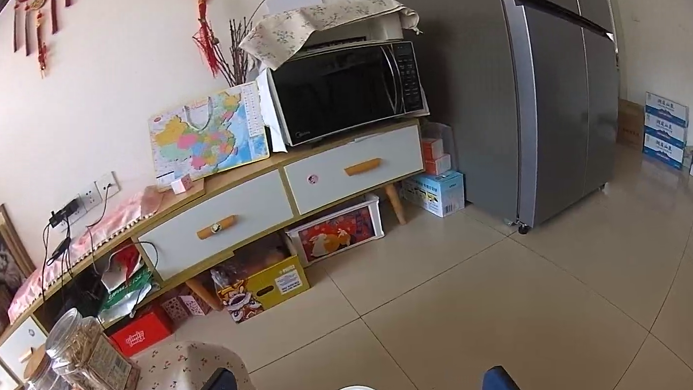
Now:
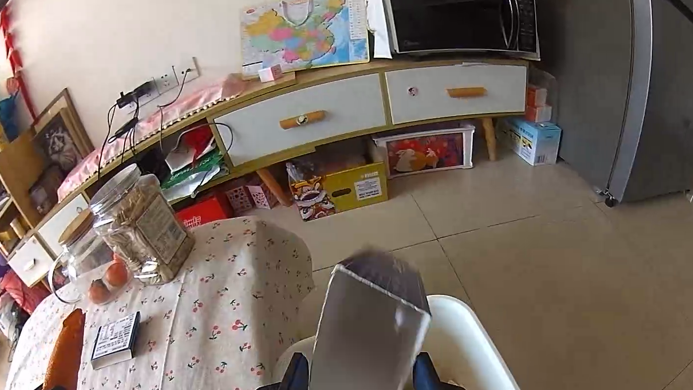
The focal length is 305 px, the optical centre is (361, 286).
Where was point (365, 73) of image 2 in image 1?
[266, 171]
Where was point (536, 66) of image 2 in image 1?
[428, 120]
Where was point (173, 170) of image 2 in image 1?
[109, 289]
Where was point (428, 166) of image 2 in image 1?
[342, 245]
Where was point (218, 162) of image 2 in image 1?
[148, 279]
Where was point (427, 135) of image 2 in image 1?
[335, 217]
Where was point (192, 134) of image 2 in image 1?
[121, 254]
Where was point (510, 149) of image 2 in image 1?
[419, 206]
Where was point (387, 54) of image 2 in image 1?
[283, 148]
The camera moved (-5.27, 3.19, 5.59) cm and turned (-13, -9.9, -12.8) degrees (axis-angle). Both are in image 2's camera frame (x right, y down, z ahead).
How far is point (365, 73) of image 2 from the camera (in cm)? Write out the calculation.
In image 1: (266, 171)
Lens distortion: too large to triangulate
Depth by eye ≈ 66.9 cm
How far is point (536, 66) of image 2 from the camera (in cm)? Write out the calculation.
In image 1: (428, 120)
Lens distortion: too large to triangulate
Depth by eye ≈ 72.5 cm
